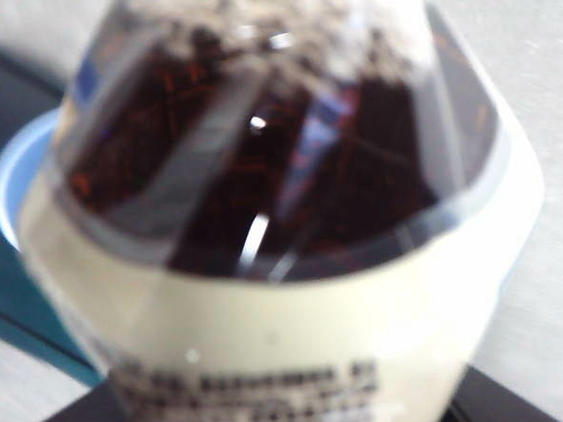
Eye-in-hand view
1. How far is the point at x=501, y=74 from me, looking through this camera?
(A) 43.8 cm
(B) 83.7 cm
A
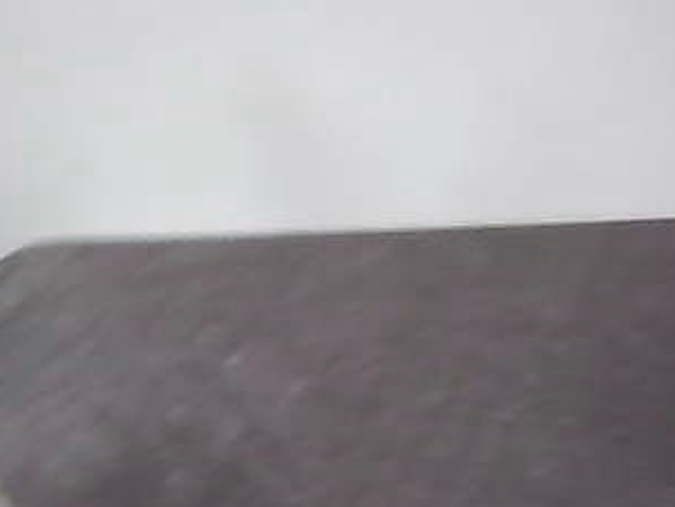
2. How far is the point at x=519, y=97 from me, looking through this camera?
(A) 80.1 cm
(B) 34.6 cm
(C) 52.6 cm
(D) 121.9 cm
A
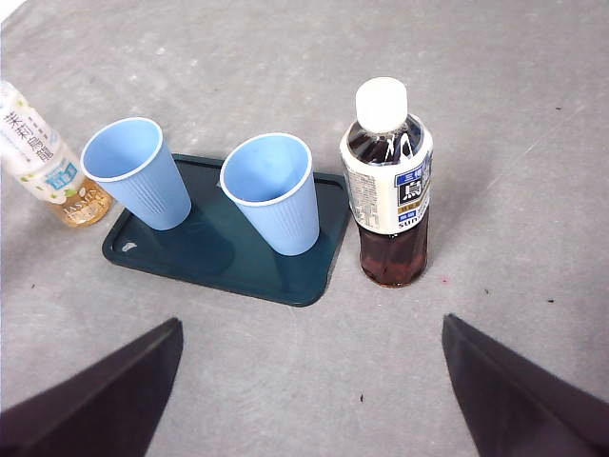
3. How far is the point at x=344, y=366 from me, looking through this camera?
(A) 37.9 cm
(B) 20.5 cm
A
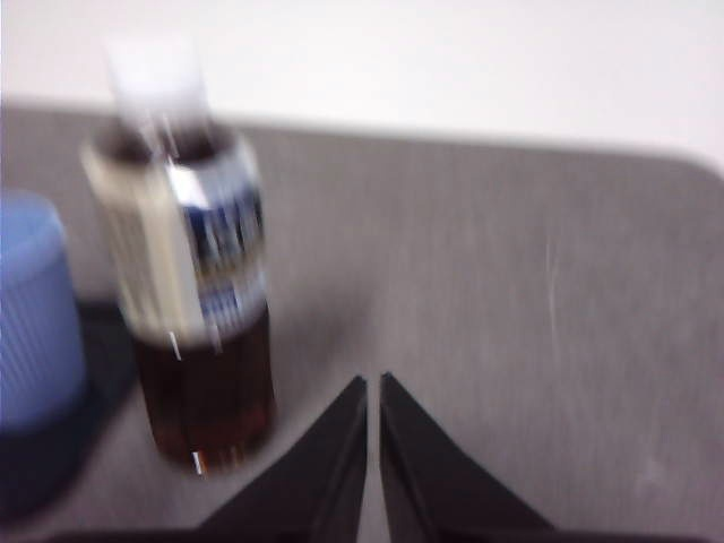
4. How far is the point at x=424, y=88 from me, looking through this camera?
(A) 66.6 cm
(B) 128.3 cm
A
